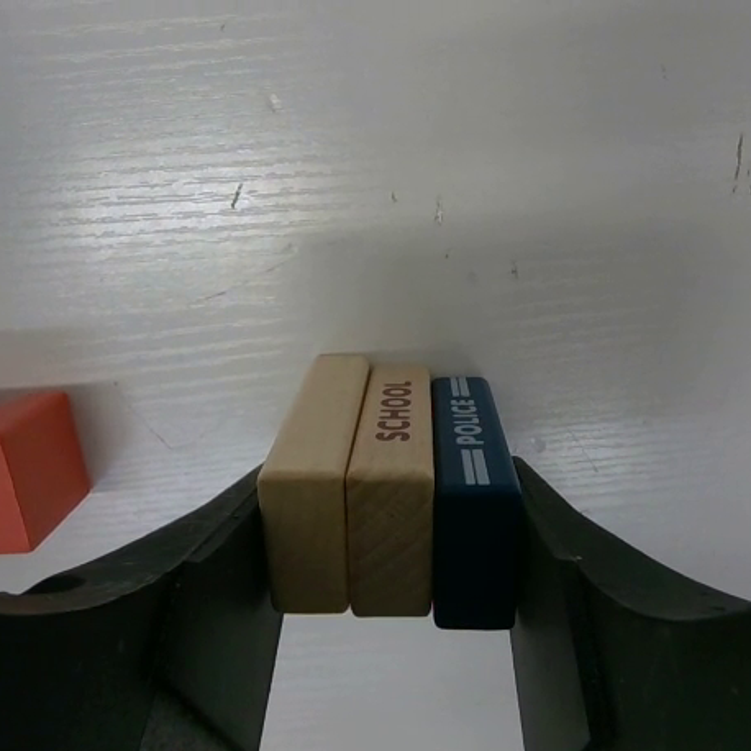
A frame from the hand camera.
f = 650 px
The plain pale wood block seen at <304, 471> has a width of 0.014 m.
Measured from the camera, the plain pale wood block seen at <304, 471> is 0.106 m away.
